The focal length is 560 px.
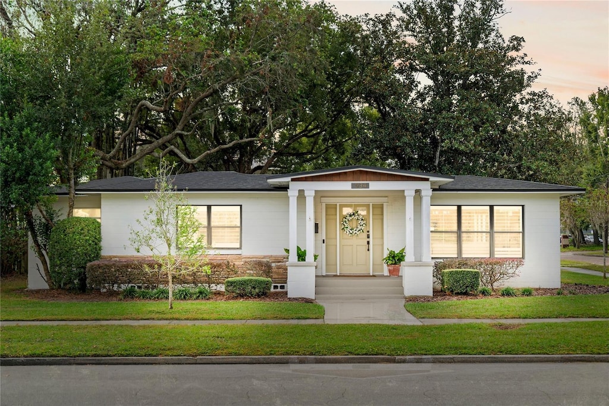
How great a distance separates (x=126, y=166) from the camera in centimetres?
2833

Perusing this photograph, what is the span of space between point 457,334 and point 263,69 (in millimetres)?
19145

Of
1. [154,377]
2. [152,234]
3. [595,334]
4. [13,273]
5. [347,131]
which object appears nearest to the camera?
[154,377]

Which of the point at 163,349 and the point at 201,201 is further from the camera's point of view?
the point at 201,201

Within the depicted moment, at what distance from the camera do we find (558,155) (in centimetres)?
2891

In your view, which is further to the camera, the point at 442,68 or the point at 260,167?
the point at 260,167

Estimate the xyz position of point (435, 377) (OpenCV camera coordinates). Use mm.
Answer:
(1909, 2537, 8164)

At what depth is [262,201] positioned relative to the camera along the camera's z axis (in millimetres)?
18562

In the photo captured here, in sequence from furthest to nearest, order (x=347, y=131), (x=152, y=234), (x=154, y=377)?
(x=347, y=131)
(x=152, y=234)
(x=154, y=377)

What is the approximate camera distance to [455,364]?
8.96 m

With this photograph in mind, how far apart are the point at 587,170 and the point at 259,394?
153 ft

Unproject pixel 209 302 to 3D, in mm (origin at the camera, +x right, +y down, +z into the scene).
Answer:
(-2533, 2668, 14977)

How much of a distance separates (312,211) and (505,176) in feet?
51.6

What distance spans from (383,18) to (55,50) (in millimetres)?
18138

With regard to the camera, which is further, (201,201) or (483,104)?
(483,104)

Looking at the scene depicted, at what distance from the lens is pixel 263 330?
36.1ft

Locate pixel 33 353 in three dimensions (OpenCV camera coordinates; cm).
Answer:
(-447, 248, 923)

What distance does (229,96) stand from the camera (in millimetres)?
29547

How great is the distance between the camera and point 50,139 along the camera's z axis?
1794 centimetres

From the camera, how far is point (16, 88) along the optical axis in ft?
58.2

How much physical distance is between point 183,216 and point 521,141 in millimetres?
19961

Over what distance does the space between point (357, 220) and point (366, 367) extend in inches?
410

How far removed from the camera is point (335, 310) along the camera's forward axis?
14125mm
